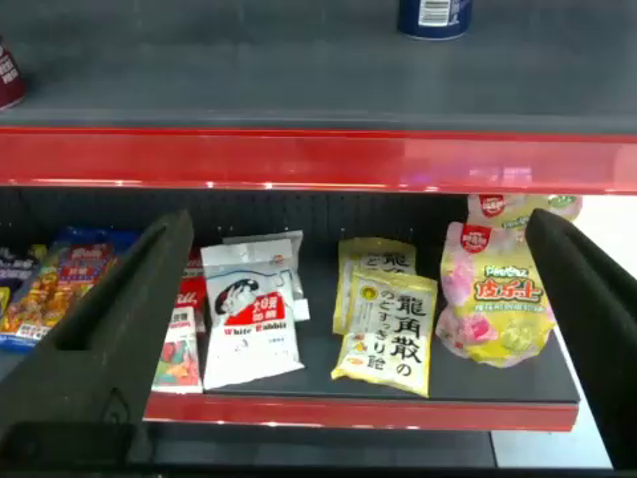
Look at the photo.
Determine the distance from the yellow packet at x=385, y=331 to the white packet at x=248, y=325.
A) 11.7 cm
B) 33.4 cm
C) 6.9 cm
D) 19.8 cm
D) 19.8 cm
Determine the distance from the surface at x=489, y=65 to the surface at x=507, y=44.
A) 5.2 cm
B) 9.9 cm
A) 5.2 cm
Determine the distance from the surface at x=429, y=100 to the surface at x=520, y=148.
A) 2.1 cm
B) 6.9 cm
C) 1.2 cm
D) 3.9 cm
B) 6.9 cm
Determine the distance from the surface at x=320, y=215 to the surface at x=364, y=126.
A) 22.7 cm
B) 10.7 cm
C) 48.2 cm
C) 48.2 cm
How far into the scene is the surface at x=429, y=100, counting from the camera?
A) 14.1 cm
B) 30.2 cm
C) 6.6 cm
B) 30.2 cm
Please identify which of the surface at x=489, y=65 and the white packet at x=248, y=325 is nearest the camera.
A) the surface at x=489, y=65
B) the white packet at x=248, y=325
A) the surface at x=489, y=65
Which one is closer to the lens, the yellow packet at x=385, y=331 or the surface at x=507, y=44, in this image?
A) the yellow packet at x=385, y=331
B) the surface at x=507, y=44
B) the surface at x=507, y=44
